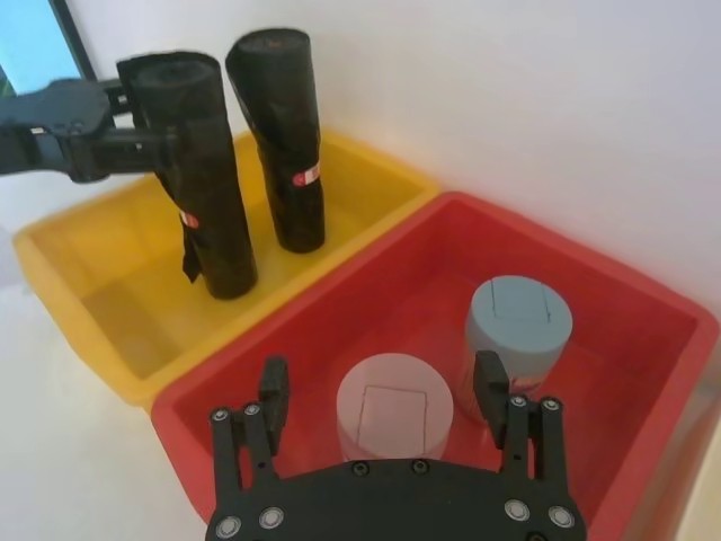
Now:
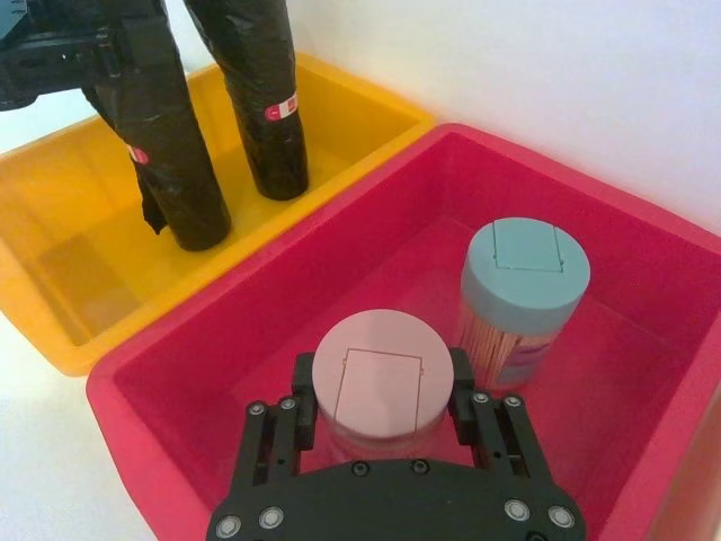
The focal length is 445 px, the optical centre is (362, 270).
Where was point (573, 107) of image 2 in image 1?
[556, 182]
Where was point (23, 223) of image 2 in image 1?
[73, 270]
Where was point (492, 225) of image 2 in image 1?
[491, 282]
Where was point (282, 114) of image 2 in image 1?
[307, 181]
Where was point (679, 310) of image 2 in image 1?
[651, 356]
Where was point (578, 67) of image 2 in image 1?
[559, 150]
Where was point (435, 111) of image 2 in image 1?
[439, 179]
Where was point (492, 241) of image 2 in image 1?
[491, 295]
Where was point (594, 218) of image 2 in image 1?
[576, 275]
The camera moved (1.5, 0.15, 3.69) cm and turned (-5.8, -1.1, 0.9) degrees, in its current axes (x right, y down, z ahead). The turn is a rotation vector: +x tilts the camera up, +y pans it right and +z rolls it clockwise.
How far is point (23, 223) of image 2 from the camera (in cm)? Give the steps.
Match in image 1: (73, 270)
Lens distortion: small
Corrected for the turn = (73, 270) rotated by (5.8, 1.1, -0.9) degrees = (83, 230)
Parallax in x = 83 - 23 = 60 px
Pixels from centre = 83 - 362 = -279 px
Depth = (focal length * move right - pixels from centre * move ahead) / parallax = (445 * 1.5 - (-279) * 3.69) / 60 = (667.5 - (-1029.51)) / 60 = 1697.01 / 60 = 28.3 cm
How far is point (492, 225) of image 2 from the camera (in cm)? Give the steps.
Match in image 1: (491, 282)
Lens distortion: small
Corrected for the turn = (491, 282) rotated by (5.8, 1.1, -0.9) degrees = (500, 235)
Parallax in y = 235 - 225 = 10 px
Pixels from centre = 235 - 270 = -35 px
Depth = (focal length * move down - pixels from centre * move ahead) / parallax = (445 * 0.15 - (-35) * 3.69) / 10 = (66.75 - (-129.15)) / 10 = 195.9 / 10 = 19.6 cm
